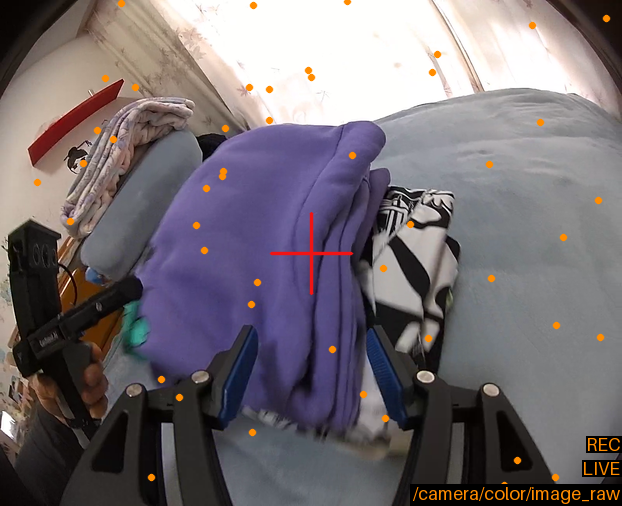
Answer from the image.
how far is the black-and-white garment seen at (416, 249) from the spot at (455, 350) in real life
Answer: Approximately 14.4 cm.
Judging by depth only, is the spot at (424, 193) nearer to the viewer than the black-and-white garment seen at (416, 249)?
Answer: No.
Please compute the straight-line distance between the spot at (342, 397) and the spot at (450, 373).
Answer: Approximately 16.7 cm.
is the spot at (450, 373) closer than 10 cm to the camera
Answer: No.
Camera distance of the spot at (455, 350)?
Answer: Approximately 22.0 cm.
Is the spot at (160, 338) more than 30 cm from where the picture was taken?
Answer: No.
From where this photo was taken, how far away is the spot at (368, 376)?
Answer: Approximately 13.5 cm.
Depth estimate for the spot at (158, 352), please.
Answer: Approximately 12.1 cm.
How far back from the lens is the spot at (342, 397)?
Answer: Approximately 11.5 cm.
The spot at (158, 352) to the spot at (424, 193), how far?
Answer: Approximately 25.4 cm.
